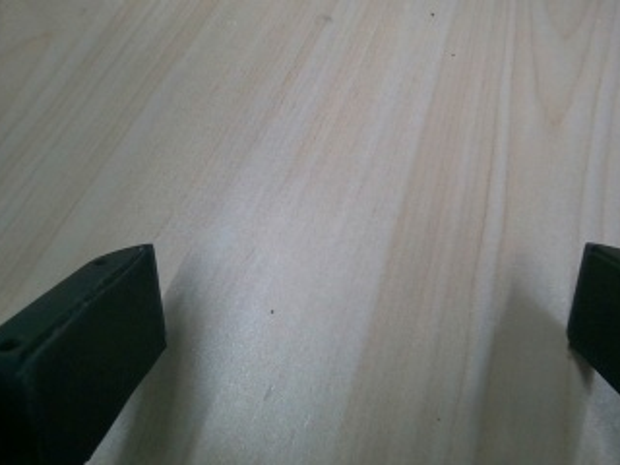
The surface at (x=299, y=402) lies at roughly ninety-one millimetres from the camera.
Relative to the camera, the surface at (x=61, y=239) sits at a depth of one hundred ten millimetres.
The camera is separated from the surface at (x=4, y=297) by one hundred three millimetres.
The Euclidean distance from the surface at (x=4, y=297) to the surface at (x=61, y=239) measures eighteen millimetres.
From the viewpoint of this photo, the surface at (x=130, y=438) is eighty-eight millimetres away.
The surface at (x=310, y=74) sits one hundred thirty-four millimetres from the camera.
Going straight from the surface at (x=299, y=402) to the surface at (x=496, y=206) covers seventy-one millimetres.
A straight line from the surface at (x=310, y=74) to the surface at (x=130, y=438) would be one hundred eleven millimetres long.
